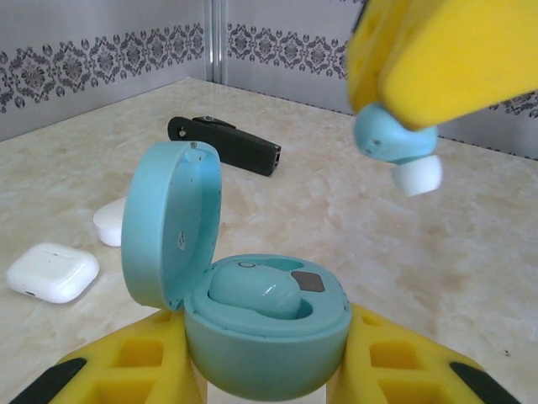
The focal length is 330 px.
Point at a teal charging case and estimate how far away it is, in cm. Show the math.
Pixel: (267, 317)
Endpoints: (132, 180), (323, 383)
Span in the image = √((323 − 132)² + (383 − 180)²) = 279 px
Physical span ≈ 5.6 cm
Depth = focal length × physical span / span in the image = 330 × 5.6 / 279 = 6.6 cm
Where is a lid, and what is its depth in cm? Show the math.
Pixel: (172, 273)
Endpoints: (160, 307), (181, 142)
Span in the image = √((181 − 160)² + (307 − 142)²) = 166 px
Physical span ≈ 3.5 cm
Depth = focal length × physical span / span in the image = 330 × 3.5 / 166 = 7.0 cm
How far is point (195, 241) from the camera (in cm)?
9.6
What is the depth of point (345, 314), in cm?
7.3
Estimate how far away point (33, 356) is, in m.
0.209
